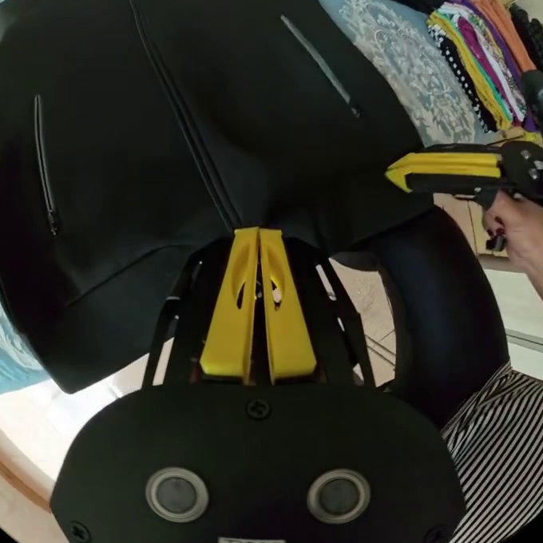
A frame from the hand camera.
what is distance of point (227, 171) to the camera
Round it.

About 16 cm.

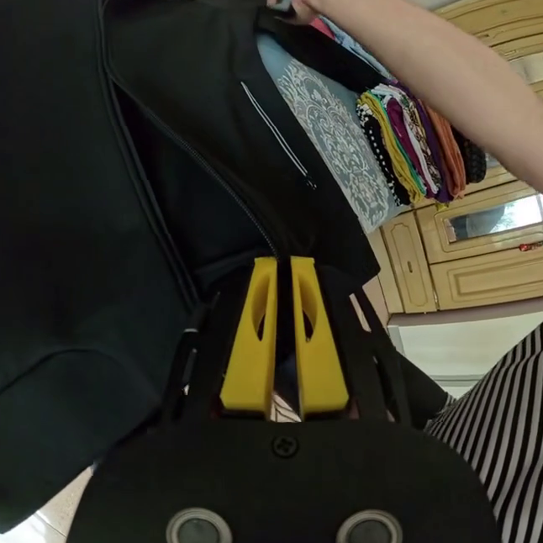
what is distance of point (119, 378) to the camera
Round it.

About 11 cm.

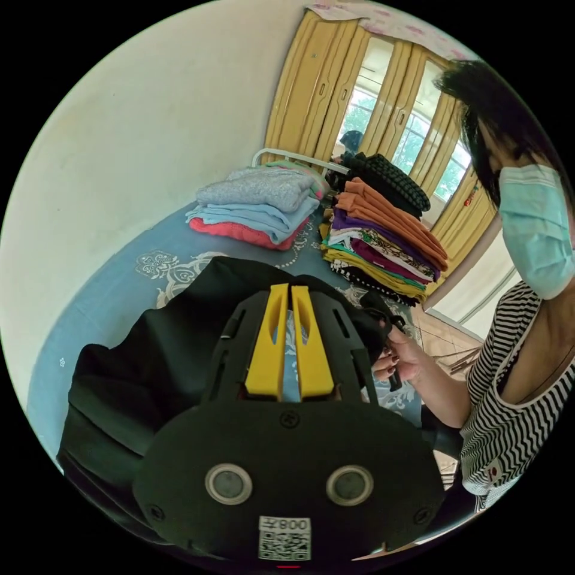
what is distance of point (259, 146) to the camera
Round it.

About 75 cm.

